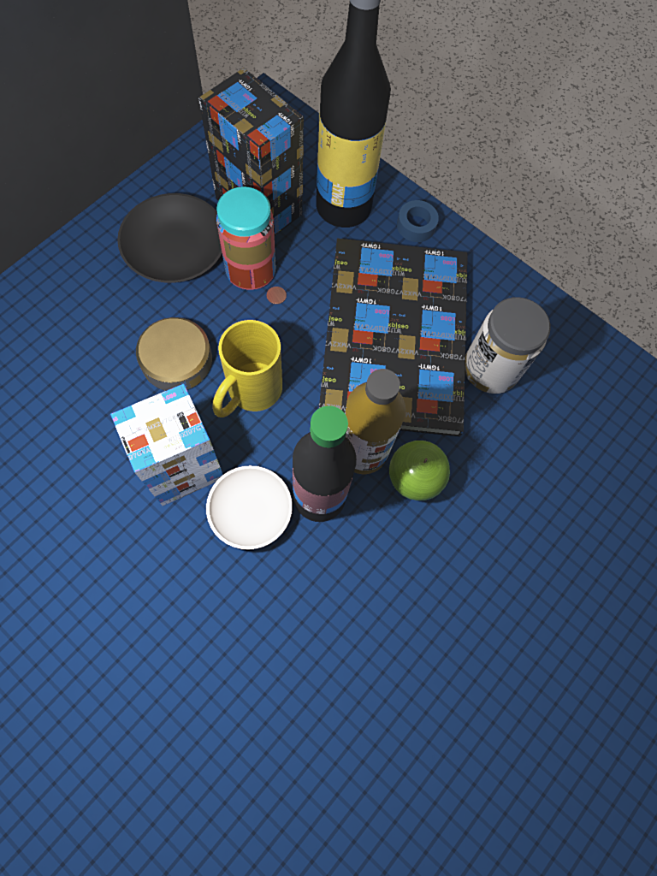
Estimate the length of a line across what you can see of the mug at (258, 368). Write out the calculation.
Real size ~ 6.2 cm
Edge pixels: (223, 368), (281, 368)
Size in the image = 281 - 223 = 58 px
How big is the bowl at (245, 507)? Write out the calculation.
Real size ~ 9.2 cm
Edge pixels: (206, 507), (291, 507)
Size in the image = 291 - 206 = 85 px
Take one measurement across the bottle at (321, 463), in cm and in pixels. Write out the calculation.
Real size ~ 5.7 cm
Edge pixels: (292, 463), (355, 463)
Size in the image = 355 - 292 = 63 px
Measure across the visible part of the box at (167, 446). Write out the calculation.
Real size ~ 7.4 cm
Edge pixels: (131, 462), (205, 431)
Size in the image = sqrt((205 - 131)**2 + (462 - 431)**2) = 80 px
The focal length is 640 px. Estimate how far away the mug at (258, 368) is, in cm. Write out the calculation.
Depth = focal length * real size / size in the image = 640 * 6.2 / 58 = 68.4 cm
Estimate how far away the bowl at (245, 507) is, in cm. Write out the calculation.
Depth = focal length * real size / size in the image = 640 * 9.2 / 85 = 69.3 cm
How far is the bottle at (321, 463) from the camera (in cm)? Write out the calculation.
Depth = focal length * real size / size in the image = 640 * 5.7 / 63 = 57.9 cm
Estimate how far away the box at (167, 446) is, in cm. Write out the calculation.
Depth = focal length * real size / size in the image = 640 * 7.4 / 80 = 59.2 cm
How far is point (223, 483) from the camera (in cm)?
70.9
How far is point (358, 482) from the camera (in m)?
0.74
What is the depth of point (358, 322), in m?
0.79
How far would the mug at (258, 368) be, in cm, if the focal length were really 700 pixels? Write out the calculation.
Depth = focal length * real size / size in the image = 700 * 6.2 / 58 = 74.8 cm
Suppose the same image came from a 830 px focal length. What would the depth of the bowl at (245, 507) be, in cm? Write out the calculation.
Depth = focal length * real size / size in the image = 830 * 9.2 / 85 = 89.8 cm
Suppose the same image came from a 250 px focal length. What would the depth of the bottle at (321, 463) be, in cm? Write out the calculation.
Depth = focal length * real size / size in the image = 250 * 5.7 / 63 = 22.6 cm
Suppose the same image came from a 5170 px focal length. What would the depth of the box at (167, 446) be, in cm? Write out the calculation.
Depth = focal length * real size / size in the image = 5170 * 7.4 / 80 = 478.2 cm
